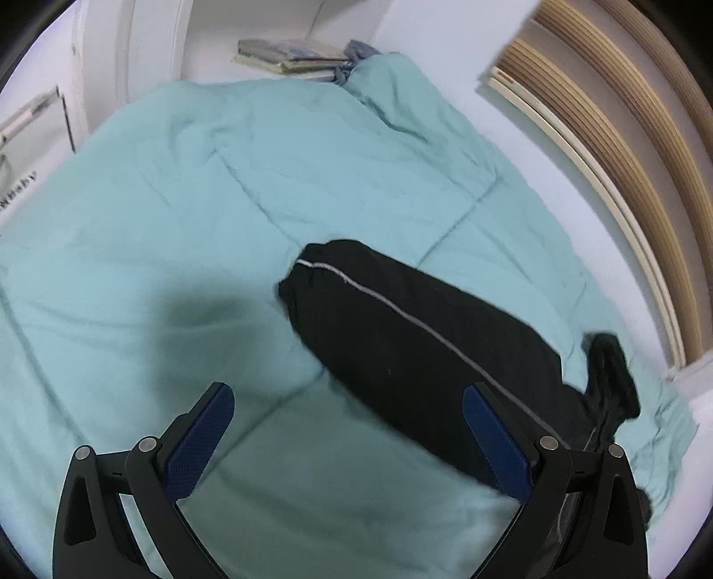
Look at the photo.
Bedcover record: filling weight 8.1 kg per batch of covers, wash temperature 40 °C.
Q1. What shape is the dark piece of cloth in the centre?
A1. Long and narrow

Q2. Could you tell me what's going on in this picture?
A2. A gripper with two dark jaws and blue pads is held over a pale blue-green bedcover that has dark clothing lying on it.

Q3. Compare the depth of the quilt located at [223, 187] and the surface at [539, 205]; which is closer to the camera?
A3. Should be the quilt located at [223, 187].

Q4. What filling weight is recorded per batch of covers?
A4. The recorded filling weight is 8.1 kg per batch.

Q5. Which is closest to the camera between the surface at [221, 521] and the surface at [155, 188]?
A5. The surface at [221, 521] is closer to the camera.

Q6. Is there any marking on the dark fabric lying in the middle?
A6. Yes, a thin pale stripe runs along its length.

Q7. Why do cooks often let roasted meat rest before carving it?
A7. Resting helps the meat hold on to its juices when it is cut.

